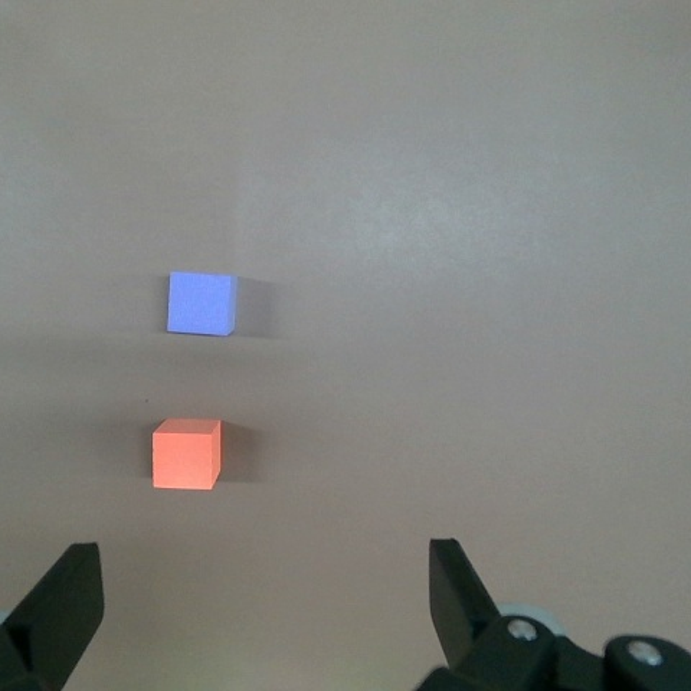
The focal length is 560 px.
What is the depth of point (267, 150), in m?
0.592
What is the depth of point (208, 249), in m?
0.608
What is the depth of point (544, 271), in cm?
60.5
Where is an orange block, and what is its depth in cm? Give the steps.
Pixel: (186, 445)
Edges: (187, 419), (187, 488)
Size in pixels = 488 - 419 = 69 px
True size: about 7.4 cm
Depth = focal length * true size / size in pixels = 560 * 7.4 / 69 = 60.1 cm
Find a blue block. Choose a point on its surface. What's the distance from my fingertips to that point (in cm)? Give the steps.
Where the fingertips would meet: at (266, 550), depth: about 16.4 cm
Blue block: at (202, 298), depth: about 55.5 cm
Ahead = object depth - fingertip depth = 55.5 - 16.4 = 39.1 cm
Right of the fingertips: about -8.9 cm
Down from the fingertips: about -10.9 cm
Straight-line distance = sqrt(ahead^2 + right^2 + down^2) = sqrt(39.1^2 + (-8.9)^2 + (-10.9)^2) = 41.6 cm
